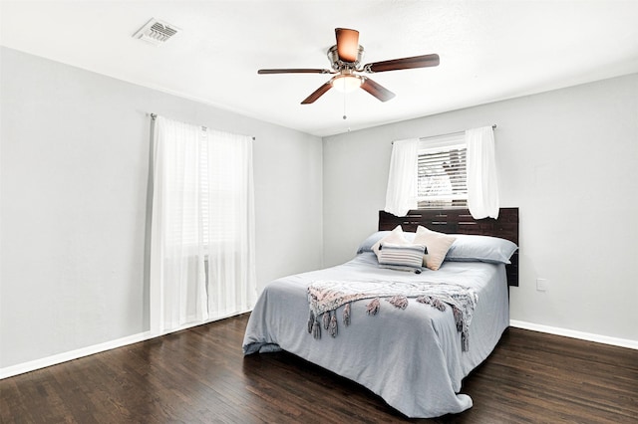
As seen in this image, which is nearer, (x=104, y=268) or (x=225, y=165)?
(x=104, y=268)

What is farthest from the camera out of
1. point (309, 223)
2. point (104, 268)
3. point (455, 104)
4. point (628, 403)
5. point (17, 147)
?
point (309, 223)

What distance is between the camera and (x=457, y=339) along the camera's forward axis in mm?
2246

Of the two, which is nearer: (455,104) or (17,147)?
(17,147)

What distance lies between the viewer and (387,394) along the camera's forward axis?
2088 mm

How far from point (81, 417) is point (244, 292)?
2.20m

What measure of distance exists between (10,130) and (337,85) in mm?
2558

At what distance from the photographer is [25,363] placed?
2.68m

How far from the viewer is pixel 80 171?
9.84ft

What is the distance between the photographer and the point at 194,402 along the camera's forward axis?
223 cm

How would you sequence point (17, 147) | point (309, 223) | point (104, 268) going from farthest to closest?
point (309, 223) → point (104, 268) → point (17, 147)

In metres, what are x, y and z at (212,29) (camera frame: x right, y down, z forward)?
(-0.75, -1.28, 2.39)

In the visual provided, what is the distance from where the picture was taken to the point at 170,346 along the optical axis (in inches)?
126

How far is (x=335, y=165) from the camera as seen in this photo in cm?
541

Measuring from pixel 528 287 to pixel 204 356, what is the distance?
3.34 meters

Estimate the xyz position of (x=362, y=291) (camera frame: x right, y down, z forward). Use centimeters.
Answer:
(33, 60, 255)

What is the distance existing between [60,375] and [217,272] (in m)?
1.65

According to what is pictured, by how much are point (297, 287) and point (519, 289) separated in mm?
2521

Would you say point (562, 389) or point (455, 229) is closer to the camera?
point (562, 389)

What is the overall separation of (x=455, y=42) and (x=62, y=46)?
3.02 meters

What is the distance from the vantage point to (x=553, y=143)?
3.51 m

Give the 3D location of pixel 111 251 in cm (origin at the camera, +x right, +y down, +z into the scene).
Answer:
(-195, 37, 318)

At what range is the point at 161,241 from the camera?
3395mm
